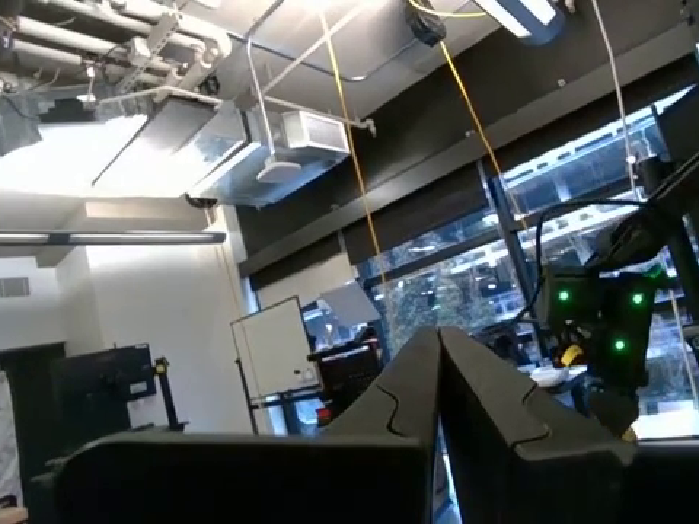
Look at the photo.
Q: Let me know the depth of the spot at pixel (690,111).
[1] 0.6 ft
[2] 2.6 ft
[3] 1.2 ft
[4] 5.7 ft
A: 4
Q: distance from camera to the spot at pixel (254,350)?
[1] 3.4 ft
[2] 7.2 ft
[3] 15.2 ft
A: 3
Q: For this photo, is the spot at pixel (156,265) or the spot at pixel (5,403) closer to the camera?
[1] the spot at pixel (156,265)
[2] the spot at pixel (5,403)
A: 2
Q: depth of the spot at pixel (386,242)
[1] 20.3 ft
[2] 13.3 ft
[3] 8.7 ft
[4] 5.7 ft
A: 2
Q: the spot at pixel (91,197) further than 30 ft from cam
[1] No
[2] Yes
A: 1
